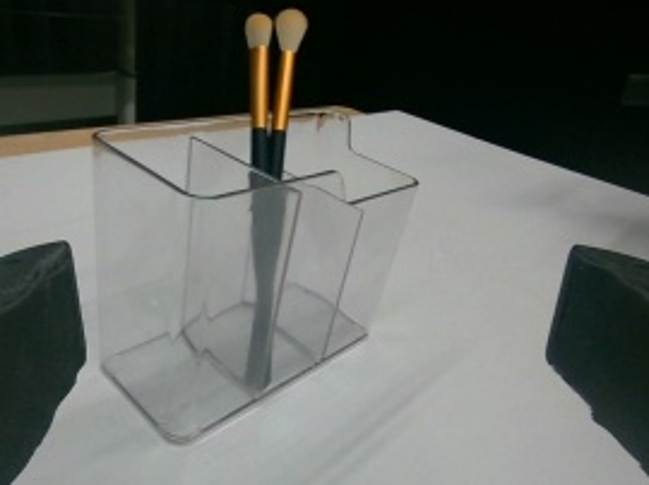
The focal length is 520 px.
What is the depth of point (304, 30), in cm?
22.6
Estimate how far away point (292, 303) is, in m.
0.203
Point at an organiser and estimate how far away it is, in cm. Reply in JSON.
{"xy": [246, 258], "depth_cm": 16.8}
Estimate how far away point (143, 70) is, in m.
2.319
